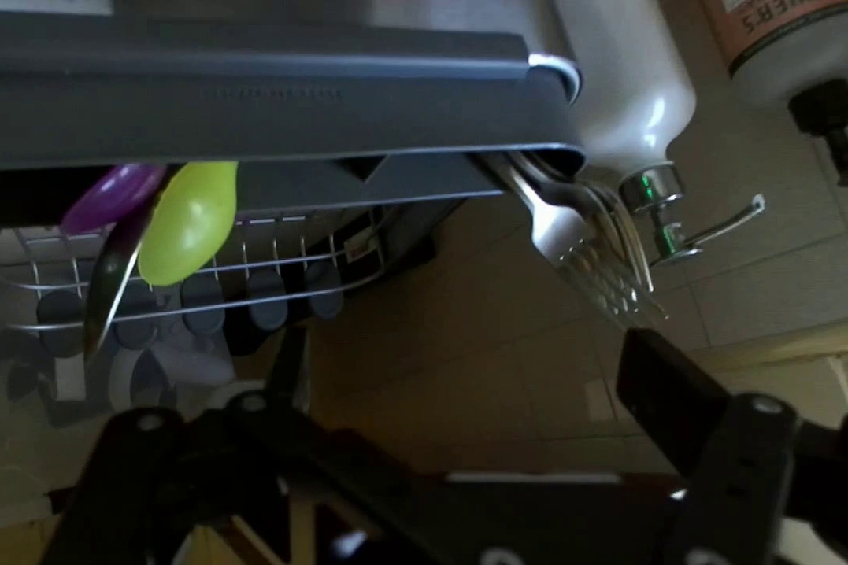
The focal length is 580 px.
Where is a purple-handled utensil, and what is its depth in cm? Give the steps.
Position in the image: (123, 190)
Edge pixels: (74, 234), (151, 164)
Size in pixels = √((151 - 74)² + (234 - 164)²) = 104 px
Actual size ≈ 3.5 cm
Depth = focal length × actual size / size in pixels = 580 × 3.5 / 104 = 19.5 cm
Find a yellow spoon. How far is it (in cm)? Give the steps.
Position in the image: (196, 207)
Edge pixels: (156, 207), (226, 237)
Size in pixels = √((226 - 156)² + (237 - 207)²) = 76 px
Actual size ≈ 2.9 cm
Depth = focal length × actual size / size in pixels = 580 × 2.9 / 76 = 22.1 cm
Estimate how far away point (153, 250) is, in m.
0.208
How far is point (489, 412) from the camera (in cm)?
67.2
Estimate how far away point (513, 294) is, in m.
0.618
